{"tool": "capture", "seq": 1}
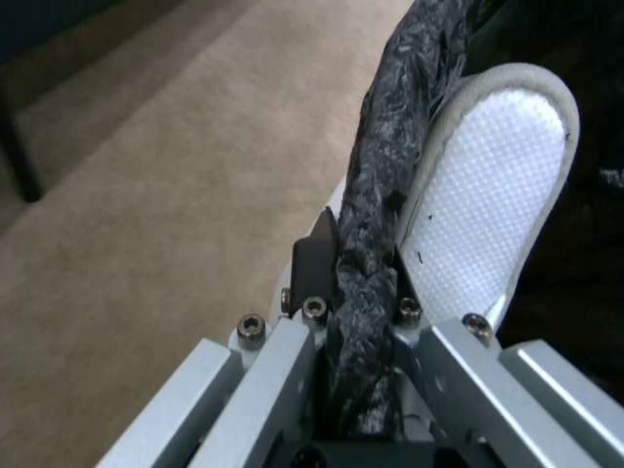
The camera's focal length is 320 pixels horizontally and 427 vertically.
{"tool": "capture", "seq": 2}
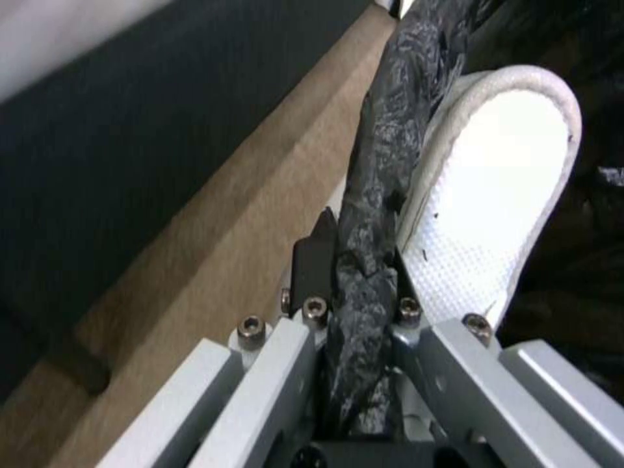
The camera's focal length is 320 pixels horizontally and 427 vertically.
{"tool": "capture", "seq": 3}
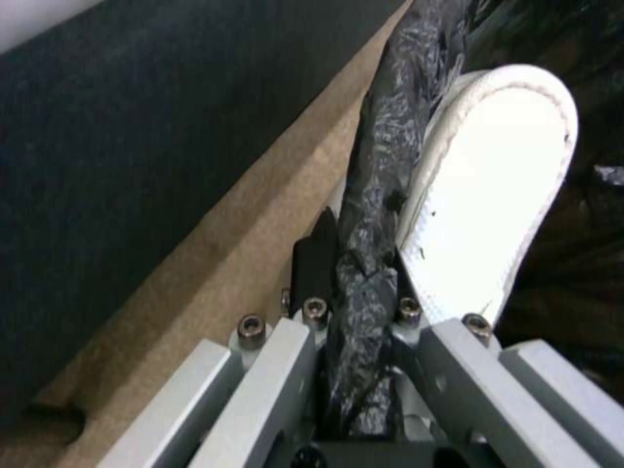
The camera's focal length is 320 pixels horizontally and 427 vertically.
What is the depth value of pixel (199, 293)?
372 mm.

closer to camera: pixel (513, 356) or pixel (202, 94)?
Pixel (513, 356).

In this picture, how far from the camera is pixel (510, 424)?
61 mm.

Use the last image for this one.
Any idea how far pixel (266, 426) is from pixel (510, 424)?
48 mm.

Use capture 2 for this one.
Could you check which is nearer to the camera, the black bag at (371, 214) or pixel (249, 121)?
The black bag at (371, 214).

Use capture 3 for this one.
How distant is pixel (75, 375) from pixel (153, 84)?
303 mm.

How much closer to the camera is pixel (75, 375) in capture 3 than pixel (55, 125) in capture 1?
184 mm.

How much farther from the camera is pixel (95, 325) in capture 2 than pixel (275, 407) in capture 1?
315 mm.

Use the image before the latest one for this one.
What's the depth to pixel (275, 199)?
529 mm.

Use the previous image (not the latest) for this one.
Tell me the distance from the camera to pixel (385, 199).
104 mm.

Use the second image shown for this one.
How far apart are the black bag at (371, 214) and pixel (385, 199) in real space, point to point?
6 mm.

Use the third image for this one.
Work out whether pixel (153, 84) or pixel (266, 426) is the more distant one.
Pixel (153, 84).

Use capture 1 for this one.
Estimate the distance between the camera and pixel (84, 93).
550 mm.

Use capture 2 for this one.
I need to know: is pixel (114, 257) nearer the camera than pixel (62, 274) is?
Nope.

